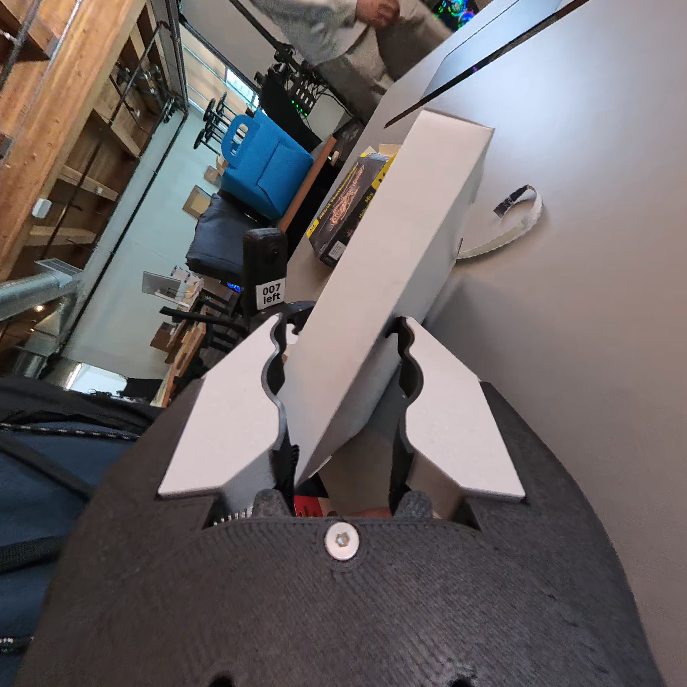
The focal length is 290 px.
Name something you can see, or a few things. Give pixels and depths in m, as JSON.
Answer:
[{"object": "blue bag", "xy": [264, 163], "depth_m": 1.150}, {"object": "standing person", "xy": [334, 29], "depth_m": 1.290}]

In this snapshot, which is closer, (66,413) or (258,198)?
(66,413)

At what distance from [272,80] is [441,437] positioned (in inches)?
69.14

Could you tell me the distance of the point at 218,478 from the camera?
0.064 m

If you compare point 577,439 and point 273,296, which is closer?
point 577,439

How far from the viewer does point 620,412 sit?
0.150 metres

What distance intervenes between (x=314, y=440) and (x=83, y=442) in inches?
12.00

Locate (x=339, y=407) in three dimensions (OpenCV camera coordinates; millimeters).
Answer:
(-2, 31, 141)

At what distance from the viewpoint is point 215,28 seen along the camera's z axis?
3.755 m

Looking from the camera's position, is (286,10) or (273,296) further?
(286,10)

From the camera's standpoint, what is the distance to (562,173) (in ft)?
0.784

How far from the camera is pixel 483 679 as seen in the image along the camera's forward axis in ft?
0.123

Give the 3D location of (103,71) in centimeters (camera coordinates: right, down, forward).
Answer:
(-291.2, -331.3, 350.4)

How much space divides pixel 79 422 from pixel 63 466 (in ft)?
0.247

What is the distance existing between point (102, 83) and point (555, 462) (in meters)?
5.698

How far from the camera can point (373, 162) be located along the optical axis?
50.0 centimetres

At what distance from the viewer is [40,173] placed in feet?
11.501

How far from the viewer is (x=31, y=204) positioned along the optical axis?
11.656 feet
